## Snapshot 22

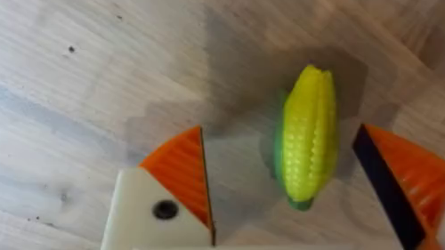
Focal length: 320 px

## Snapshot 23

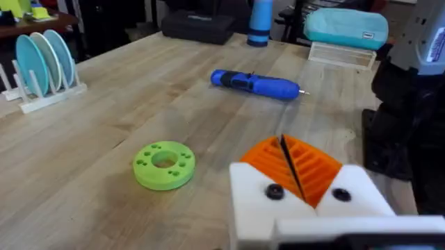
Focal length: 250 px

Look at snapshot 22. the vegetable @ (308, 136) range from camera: 18.8 cm
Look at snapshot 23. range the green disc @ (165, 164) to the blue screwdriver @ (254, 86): 28.9 cm
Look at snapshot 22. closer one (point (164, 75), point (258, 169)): point (164, 75)
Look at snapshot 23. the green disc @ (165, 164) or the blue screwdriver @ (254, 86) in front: the green disc
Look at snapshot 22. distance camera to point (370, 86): 21.7 cm
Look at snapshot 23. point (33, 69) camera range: 48.0 cm
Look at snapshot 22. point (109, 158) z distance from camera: 20.4 cm
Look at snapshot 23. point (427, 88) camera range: 35.7 cm
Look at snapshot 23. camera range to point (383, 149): 43.2 cm
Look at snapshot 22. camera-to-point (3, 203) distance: 20.4 cm
